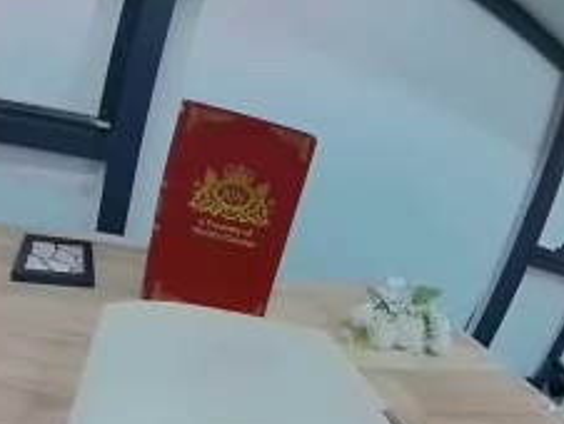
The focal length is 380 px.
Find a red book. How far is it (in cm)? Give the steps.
Position in the image: (238, 170)
Opposite edges: (160, 197), (290, 231)
Size in the image = sqrt((290 - 160)**2 + (231 - 197)**2) = 134 px
True size ~ 17.3 cm
Depth = focal length * true size / size in the image = 380 * 17.3 / 134 = 49.1 cm
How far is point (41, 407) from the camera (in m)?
0.282
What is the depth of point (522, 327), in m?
1.745
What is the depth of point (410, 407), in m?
0.425
